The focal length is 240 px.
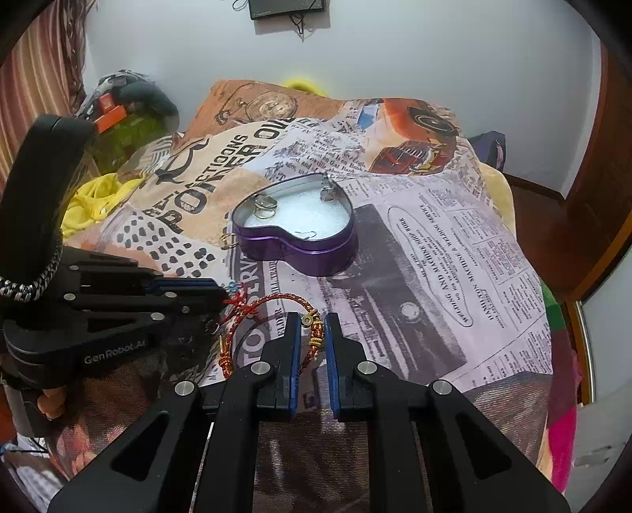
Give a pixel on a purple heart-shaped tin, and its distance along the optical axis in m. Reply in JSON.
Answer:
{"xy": [316, 253], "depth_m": 0.165}

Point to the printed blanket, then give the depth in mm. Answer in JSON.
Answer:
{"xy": [435, 245], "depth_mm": 186}

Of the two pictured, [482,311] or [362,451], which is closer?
[362,451]

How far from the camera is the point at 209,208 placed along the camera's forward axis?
0.833 ft

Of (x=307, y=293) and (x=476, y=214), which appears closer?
(x=307, y=293)

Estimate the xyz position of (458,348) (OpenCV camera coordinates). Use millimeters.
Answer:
(92, 54, 122)

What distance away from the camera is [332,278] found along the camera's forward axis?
179 millimetres

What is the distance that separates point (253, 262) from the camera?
0.20 metres

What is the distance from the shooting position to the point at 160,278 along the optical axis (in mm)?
143

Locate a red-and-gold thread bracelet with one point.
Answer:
(273,304)

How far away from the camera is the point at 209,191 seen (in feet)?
0.84

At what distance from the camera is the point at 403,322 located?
0.14 meters

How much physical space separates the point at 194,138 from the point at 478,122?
148.8 cm

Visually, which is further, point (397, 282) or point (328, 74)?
point (328, 74)

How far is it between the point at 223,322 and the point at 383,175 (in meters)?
0.25

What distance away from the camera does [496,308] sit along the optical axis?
143 mm

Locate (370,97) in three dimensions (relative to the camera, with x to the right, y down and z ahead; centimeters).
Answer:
(35.2, -91.4, 110.7)

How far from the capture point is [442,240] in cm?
18.9

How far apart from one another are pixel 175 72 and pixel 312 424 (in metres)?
1.84

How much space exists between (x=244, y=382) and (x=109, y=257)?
0.14 m
